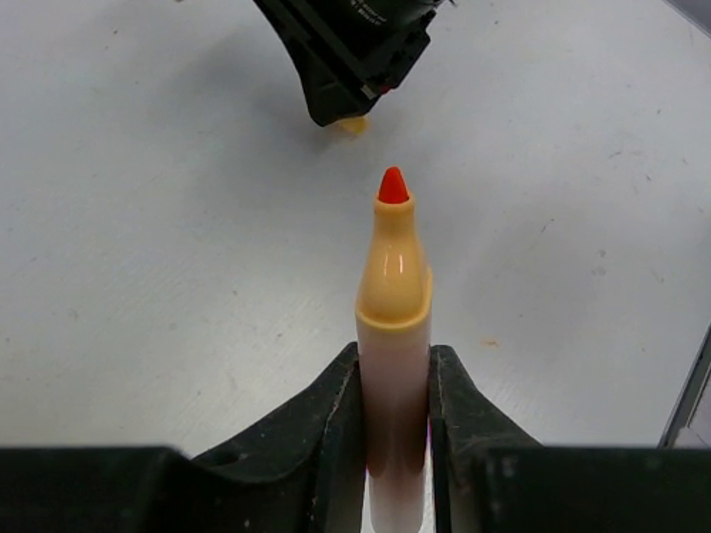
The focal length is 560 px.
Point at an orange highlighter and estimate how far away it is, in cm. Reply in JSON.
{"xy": [395, 290], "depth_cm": 10.0}
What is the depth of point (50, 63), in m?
0.367
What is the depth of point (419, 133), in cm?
43.5
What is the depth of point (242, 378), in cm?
33.2
